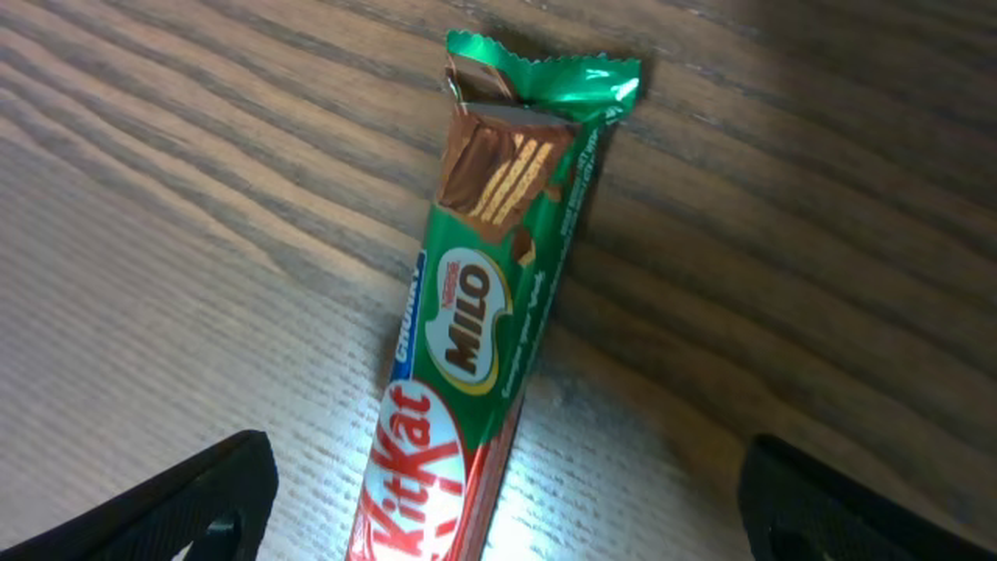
Input: gripper-frame offset to the green-and-red KitKat Milo bar near [489, 312]?
Output: Left by 0.2cm, up by 2.4cm, forward by 1.4cm
